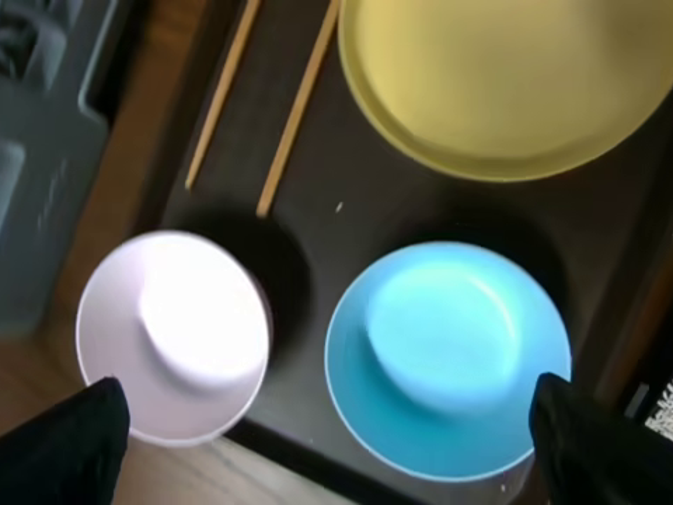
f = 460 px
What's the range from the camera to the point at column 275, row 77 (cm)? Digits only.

29.0

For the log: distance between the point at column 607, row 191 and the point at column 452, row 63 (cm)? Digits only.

11.5

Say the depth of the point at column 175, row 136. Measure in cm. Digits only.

30.2

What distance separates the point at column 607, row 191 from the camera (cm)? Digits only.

25.9

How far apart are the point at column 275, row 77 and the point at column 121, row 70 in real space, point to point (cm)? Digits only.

11.4

